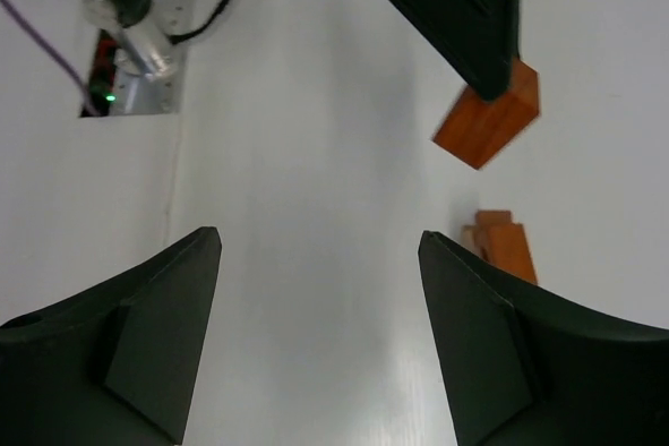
Does the TCP fall short of the reddish-brown block at <478, 128> after 3 centimetres along its heading? Answer: yes
If you want to line up with the reddish-brown block at <478, 128>, is it a left or a right move? Answer: right
